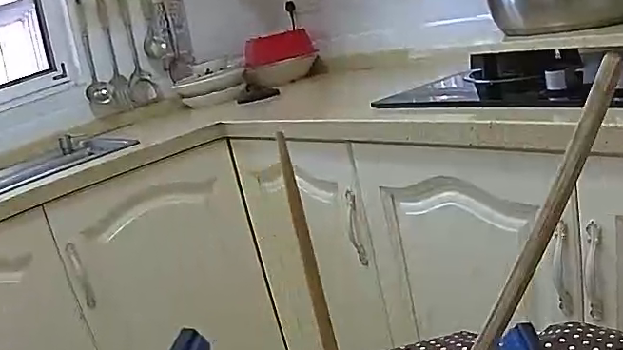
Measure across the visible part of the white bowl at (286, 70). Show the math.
Actual size ≈ 18.7 cm
Opposite edges: (253, 79), (313, 65)
Size in the image = √((313 − 253)² + (79 − 65)²) = 62 px
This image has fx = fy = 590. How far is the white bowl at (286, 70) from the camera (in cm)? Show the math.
Distance from the camera = focal length × actual size ÷ size in the image = 590 × 18.7 ÷ 62 = 178.0 cm
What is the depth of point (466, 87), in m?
0.97
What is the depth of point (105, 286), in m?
1.12
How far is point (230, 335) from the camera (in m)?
1.33
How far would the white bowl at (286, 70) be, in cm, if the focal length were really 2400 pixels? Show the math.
Distance from the camera = focal length × actual size ÷ size in the image = 2400 × 18.7 ÷ 62 = 723.9 cm
